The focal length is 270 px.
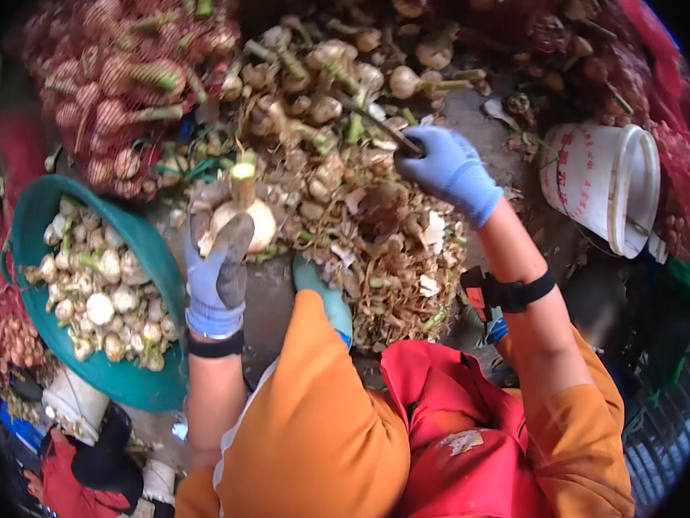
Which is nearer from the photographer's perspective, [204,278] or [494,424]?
[204,278]

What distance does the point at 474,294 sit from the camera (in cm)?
29.8

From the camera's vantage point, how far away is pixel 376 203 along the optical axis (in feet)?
1.248

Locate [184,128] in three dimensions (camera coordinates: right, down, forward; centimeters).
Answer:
(-22.3, -18.4, 28.8)

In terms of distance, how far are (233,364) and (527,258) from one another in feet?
1.131

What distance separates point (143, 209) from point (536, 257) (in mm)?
637

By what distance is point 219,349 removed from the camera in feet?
0.815

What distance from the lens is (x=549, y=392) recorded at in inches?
7.34

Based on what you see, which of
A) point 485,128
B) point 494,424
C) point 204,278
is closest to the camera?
point 204,278

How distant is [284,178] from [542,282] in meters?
0.382

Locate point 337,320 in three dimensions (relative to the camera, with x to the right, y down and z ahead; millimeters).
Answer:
(-13, 106, 443)

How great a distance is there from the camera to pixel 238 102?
1.121ft

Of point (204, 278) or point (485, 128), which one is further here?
point (485, 128)

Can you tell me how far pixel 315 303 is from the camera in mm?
349

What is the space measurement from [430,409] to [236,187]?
349 mm

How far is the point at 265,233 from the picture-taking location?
0.231m

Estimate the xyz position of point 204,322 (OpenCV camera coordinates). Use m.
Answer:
(-0.137, 0.062, 0.227)

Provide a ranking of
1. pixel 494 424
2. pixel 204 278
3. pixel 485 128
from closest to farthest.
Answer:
pixel 204 278, pixel 494 424, pixel 485 128

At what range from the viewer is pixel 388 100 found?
0.377 m

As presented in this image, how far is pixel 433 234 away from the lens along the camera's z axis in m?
0.416

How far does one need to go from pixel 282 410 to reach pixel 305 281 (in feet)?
1.004

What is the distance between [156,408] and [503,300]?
27.53 inches
